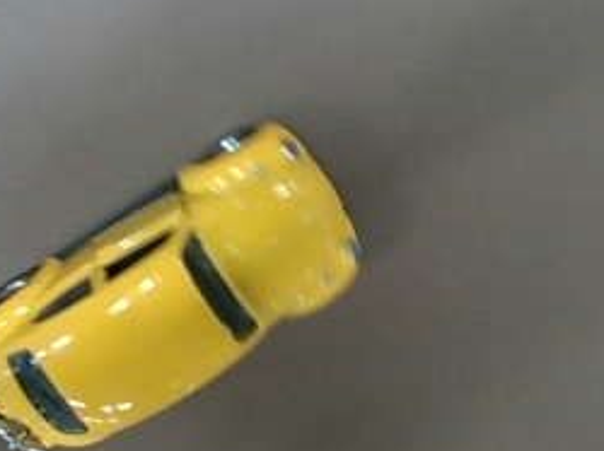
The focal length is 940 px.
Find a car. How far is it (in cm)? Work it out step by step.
Pixel: (158, 288)
Endpoints: (106, 224), (212, 383)
Size in the image = sqrt((212 - 106)^2 + (383 - 224)^2) = 191 px
Physical size: about 5.0 cm
Distance = focal length * physical size / size in the image = 940 * 5.0 / 191 = 24.6 cm
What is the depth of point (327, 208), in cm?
23.8
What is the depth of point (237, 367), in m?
0.262
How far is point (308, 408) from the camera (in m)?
0.264
